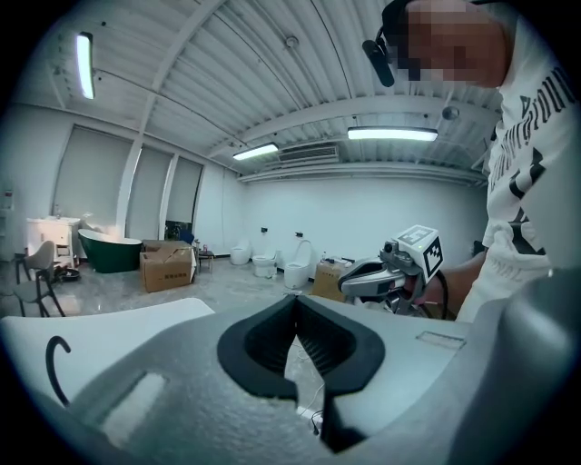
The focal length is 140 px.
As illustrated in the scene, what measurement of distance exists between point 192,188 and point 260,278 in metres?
3.127

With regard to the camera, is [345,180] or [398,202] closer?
[398,202]

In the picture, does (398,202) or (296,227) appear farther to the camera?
(296,227)

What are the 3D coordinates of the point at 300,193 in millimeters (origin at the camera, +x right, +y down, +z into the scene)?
(222, -1039, 3708)

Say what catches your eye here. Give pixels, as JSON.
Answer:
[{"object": "dark green tub", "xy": [110, 250]}]

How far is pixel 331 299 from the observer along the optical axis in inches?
86.85

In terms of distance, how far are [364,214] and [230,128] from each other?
3.430 metres

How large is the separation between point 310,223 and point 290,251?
3.040ft

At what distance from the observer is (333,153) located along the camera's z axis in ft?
8.050

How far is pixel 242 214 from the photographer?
4.732m

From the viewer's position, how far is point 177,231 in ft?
10.303

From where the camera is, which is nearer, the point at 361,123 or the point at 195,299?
the point at 195,299

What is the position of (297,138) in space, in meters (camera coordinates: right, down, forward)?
(0.109, -1.912, 2.503)

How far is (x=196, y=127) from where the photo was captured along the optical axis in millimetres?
2098

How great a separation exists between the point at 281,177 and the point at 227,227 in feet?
7.781

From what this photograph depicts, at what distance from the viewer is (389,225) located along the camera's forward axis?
8.616 ft

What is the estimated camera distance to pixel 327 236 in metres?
3.287

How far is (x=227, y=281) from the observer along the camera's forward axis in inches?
101.19
